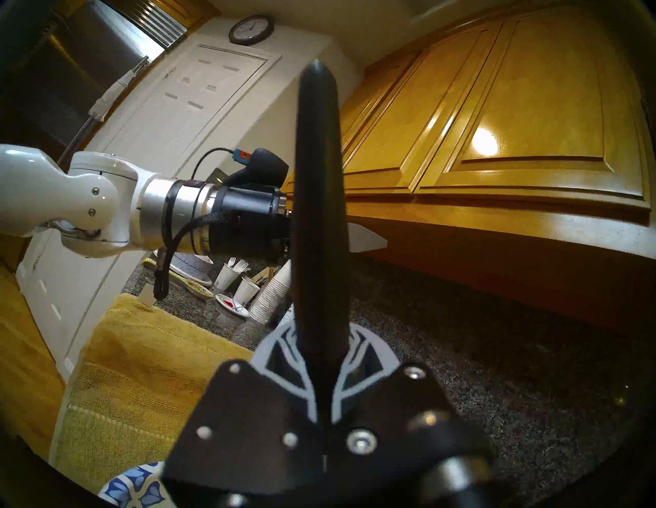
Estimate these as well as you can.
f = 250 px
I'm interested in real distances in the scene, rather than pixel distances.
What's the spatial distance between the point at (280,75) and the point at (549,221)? approximately 55.9 inches
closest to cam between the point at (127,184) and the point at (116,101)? the point at (127,184)
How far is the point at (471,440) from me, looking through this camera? approximately 1.9 inches
